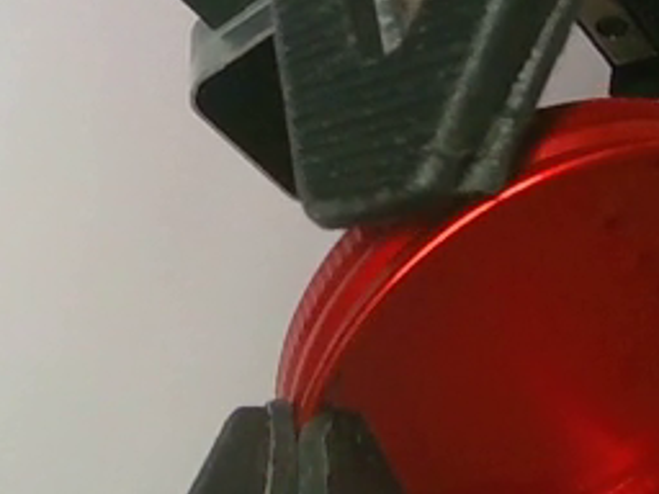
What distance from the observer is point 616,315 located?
4.37 inches

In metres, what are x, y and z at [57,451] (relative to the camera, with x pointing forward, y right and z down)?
(0.532, -0.141, 0.104)

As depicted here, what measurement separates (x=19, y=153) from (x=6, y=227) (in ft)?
0.137

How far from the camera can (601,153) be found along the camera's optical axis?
8.7cm

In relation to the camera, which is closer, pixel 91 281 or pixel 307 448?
pixel 307 448

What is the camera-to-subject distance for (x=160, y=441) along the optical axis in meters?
0.558

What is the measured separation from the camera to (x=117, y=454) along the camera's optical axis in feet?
1.792

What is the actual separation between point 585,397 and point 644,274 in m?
0.016

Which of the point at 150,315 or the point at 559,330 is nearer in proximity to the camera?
the point at 559,330

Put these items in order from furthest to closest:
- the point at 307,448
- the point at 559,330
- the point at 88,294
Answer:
the point at 88,294
the point at 559,330
the point at 307,448

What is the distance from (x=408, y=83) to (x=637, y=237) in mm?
35

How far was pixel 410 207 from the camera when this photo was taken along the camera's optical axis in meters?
0.085

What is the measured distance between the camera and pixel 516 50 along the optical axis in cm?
8.3

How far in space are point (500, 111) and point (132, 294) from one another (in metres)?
0.496

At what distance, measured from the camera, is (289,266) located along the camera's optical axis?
0.612 metres

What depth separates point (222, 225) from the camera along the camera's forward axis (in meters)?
0.595

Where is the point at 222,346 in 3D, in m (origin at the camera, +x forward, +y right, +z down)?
(0.583, -0.061, 0.055)

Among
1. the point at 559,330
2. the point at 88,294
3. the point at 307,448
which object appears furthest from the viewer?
the point at 88,294

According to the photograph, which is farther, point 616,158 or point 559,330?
point 559,330

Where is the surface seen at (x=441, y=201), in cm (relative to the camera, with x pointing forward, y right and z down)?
(8.5, 0.9, -0.4)

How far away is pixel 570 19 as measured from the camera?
3.37 inches

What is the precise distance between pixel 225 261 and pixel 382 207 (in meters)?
0.511
